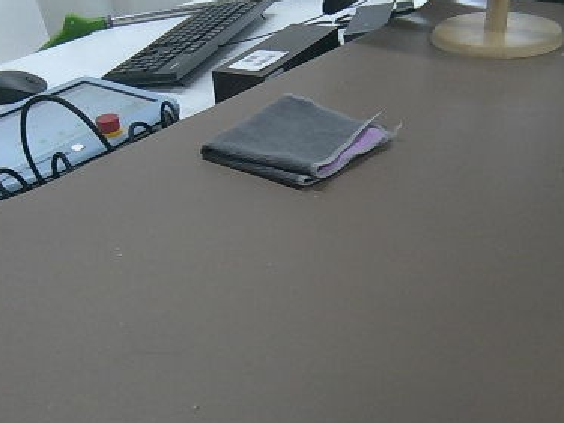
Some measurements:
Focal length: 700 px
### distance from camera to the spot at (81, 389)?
Somewhere near 36.7 centimetres.

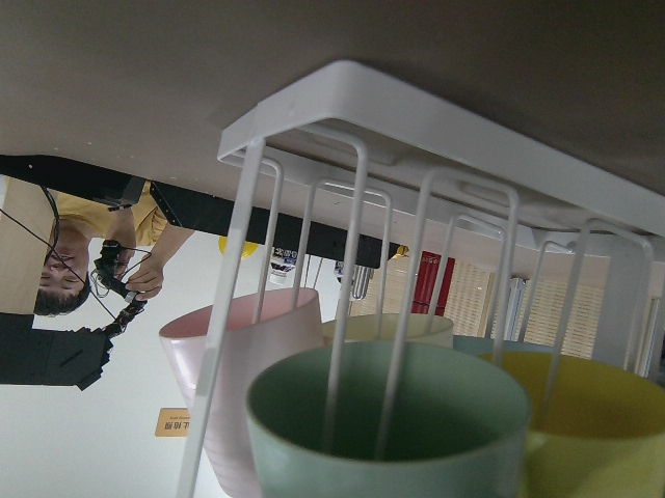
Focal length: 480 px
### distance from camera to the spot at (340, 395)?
Somewhere near 17.2 centimetres.

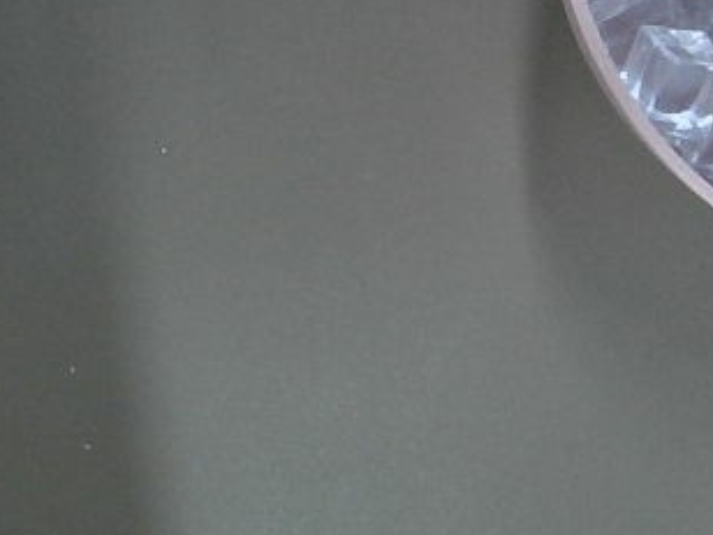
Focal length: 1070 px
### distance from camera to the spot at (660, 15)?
Somewhere near 27.3 centimetres.

